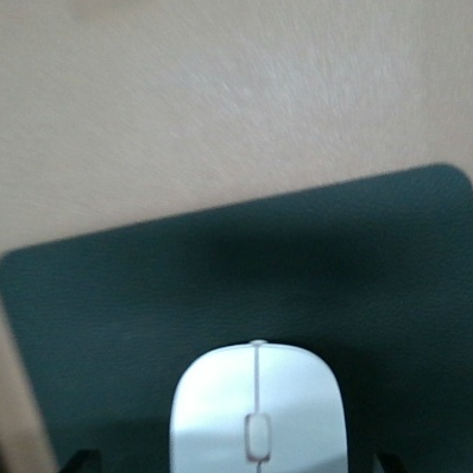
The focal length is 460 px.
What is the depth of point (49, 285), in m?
0.157
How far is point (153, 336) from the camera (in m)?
0.160
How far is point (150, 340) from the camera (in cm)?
16.0
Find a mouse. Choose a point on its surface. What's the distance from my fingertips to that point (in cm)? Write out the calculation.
Where the fingertips would meet: at (238, 463), depth ≈ 16.4 cm
Mouse: at (257, 429), depth ≈ 15.2 cm
Ahead = object depth - fingertip depth = 15.2 - 16.4 = -1.2 cm
Right of the fingertips ≈ 0.7 cm
Down from the fingertips ≈ -1.6 cm
Distance = √(ahead² + right² + down²) = √((-1.2)² + 0.7² + (-1.6)²) = 2.1 cm
